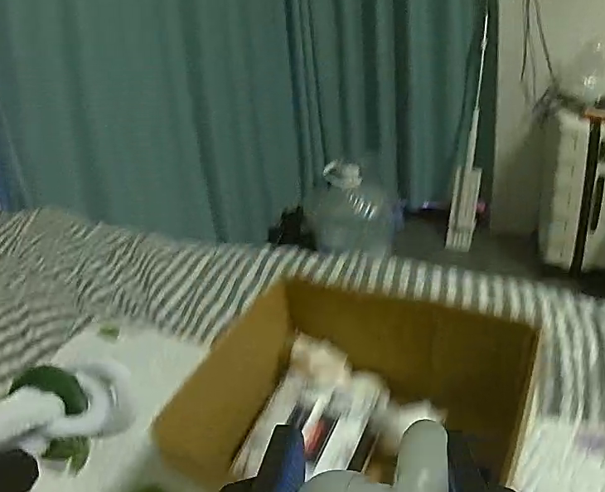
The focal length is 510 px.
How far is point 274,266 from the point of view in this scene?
0.66m

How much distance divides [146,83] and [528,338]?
1.42m

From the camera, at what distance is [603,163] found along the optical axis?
1521 millimetres

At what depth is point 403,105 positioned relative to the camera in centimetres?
221.7

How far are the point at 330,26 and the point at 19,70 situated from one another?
4.877 feet

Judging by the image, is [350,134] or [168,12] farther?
[350,134]

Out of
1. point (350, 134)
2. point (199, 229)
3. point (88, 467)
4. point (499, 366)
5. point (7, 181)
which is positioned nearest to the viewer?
point (499, 366)

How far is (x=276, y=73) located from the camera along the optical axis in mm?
2164

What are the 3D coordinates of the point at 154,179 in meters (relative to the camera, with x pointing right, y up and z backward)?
(-0.469, 0.215, -1.567)

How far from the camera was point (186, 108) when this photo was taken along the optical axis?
166.8cm

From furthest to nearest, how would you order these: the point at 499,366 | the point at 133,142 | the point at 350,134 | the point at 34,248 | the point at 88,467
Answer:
1. the point at 350,134
2. the point at 133,142
3. the point at 34,248
4. the point at 88,467
5. the point at 499,366

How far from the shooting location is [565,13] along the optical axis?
170.6 centimetres

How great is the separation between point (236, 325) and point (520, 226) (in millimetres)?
2044

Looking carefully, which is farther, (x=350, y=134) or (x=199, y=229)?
(x=350, y=134)

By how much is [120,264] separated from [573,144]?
1.48m

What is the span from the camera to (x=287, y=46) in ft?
7.28

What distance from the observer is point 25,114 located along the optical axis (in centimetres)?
109.2

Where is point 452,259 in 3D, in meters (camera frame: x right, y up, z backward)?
(0.609, -0.049, -2.030)

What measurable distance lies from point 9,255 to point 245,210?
1.28 m

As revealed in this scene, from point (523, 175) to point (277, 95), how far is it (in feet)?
3.69

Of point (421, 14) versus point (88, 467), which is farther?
point (421, 14)

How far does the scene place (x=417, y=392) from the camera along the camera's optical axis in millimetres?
427

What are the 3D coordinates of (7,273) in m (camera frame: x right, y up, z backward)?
(-0.493, -0.030, -0.750)
